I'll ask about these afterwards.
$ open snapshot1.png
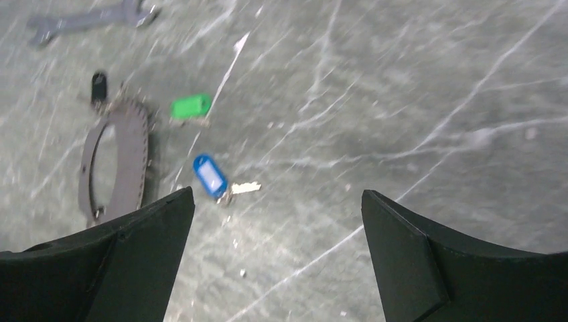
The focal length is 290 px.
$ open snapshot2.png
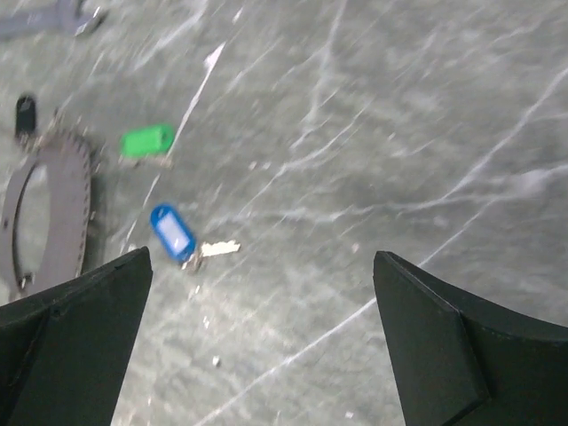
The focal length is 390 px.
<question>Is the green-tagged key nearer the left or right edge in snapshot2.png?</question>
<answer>left</answer>
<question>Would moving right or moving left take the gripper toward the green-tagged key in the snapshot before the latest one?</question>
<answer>left</answer>
